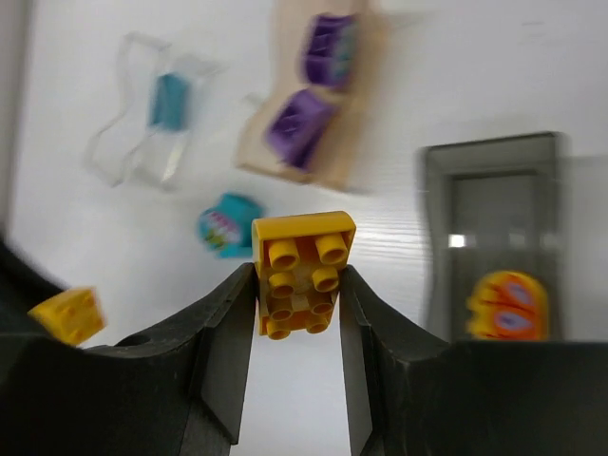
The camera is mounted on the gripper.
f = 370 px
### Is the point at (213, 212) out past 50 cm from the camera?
no

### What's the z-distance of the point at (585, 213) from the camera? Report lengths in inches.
9.8 in

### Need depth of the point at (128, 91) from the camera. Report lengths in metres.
0.514 m

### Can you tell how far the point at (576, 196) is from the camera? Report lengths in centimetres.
25.2 cm

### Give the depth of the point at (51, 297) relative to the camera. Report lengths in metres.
0.243 m

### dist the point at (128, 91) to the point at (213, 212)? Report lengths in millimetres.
271 mm

